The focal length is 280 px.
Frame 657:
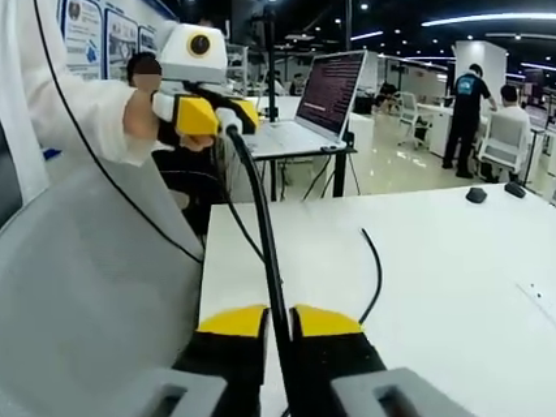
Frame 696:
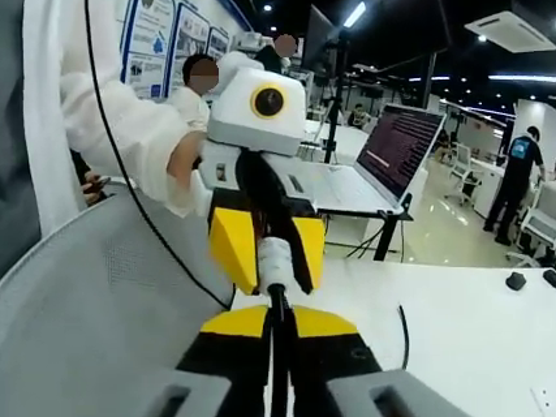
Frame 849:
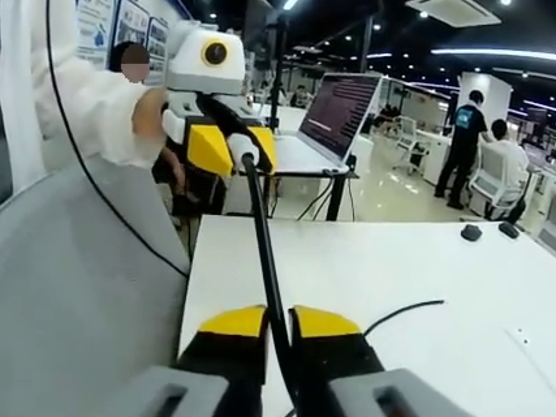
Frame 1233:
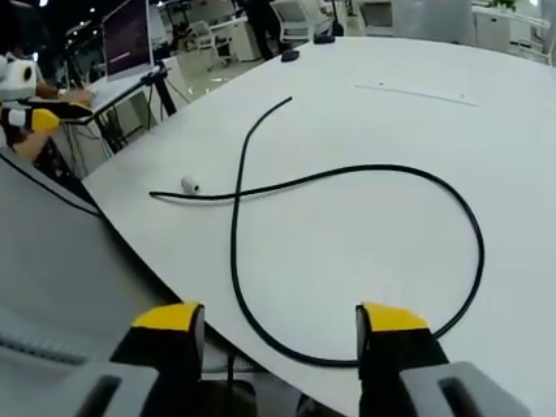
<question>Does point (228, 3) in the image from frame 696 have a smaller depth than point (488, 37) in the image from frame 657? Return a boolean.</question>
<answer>True</answer>
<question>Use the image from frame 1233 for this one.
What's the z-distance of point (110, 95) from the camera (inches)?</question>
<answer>22.6 inches.</answer>
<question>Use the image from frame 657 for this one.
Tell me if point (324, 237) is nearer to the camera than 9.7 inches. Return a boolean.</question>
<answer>False</answer>
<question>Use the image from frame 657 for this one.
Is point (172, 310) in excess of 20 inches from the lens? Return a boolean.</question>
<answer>False</answer>
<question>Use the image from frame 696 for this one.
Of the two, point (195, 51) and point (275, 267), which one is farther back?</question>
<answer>Point (195, 51).</answer>
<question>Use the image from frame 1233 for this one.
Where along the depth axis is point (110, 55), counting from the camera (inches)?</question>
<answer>27.6 inches.</answer>
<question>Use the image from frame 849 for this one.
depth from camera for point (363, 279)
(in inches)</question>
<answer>19.9 inches.</answer>
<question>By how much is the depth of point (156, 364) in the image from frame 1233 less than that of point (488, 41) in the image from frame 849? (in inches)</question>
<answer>106.2 inches.</answer>
